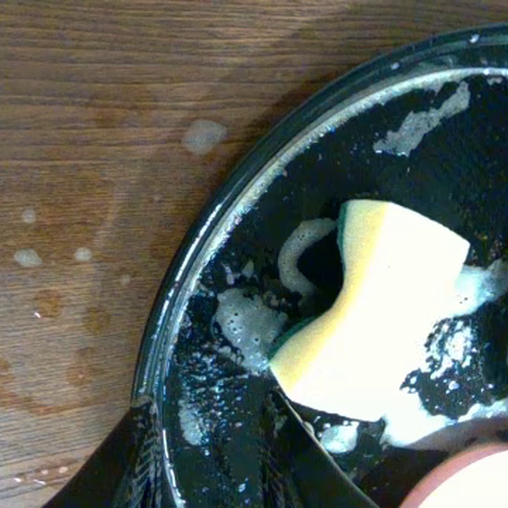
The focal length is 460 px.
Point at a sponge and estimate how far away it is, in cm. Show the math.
Location: (345, 359)
Endpoints: (323, 410), (415, 213)
Apparent size = √((415 - 323)² + (410 - 213)²) = 217 px
Actual size ≈ 9.4 cm
Distance from the camera = focal length × actual size / apparent size = 460 × 9.4 / 217 = 19.9 cm
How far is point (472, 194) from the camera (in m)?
0.23
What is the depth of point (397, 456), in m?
0.26
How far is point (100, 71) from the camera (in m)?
0.18
